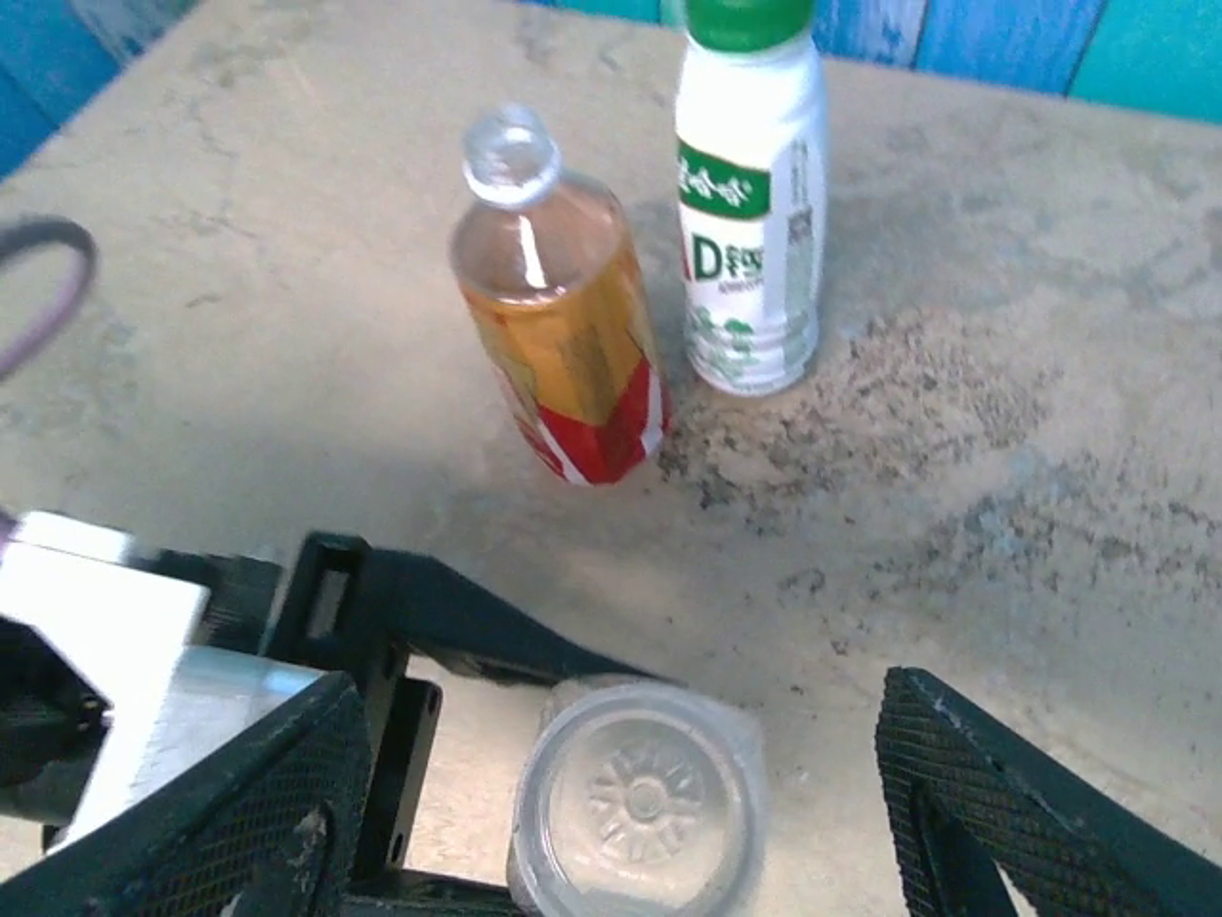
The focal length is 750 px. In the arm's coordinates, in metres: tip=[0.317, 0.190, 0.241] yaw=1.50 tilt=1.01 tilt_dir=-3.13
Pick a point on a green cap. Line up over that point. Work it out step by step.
Green cap: at (736, 27)
Where the gripper would land: (673, 784)
Gap right in the image ≈ 0.031 m
Gap up in the image ≈ 0.206 m
Image right, in the arm's axes = (cos(yaw), sin(yaw)) = (cos(1.50), sin(1.50)) = (0.071, 0.997)
Image up, in the arm's axes = (-sin(yaw), cos(yaw)) = (-0.997, 0.071)
Move = gap right × image right + gap up × image up = 0.031 × (0.071, 0.997) + 0.206 × (-0.997, 0.071) = (-0.203, 0.046) m
Goal = tip + move = (0.317, 0.190) + (-0.203, 0.046) = (0.114, 0.236) m
Length of the move = √((-0.203)² + 0.046²) = 0.208 m
Lined up to begin with (within 0.02 m)? 0.208 ≥ 0.02, so no
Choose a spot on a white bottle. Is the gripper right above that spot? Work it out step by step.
White bottle: at (753, 96)
Where the gripper would land: (673, 784)
Gap right in the image ≈ 0.036 m
Gap up in the image ≈ 0.201 m
Image right, in the arm's axes = (cos(yaw), sin(yaw)) = (cos(1.50), sin(1.50)) = (0.071, 0.997)
Image up, in the arm's axes = (-sin(yaw), cos(yaw)) = (-0.997, 0.071)
Move = gap right × image right + gap up × image up = 0.036 × (0.071, 0.997) + 0.201 × (-0.997, 0.071) = (-0.198, 0.050) m
Goal = tip + move = (0.317, 0.190) + (-0.198, 0.050) = (0.119, 0.240) m
Length of the move = √((-0.198)² + 0.050²) = 0.204 m
Lined up (within 0.02 m)? 0.204 ≥ 0.02, so no
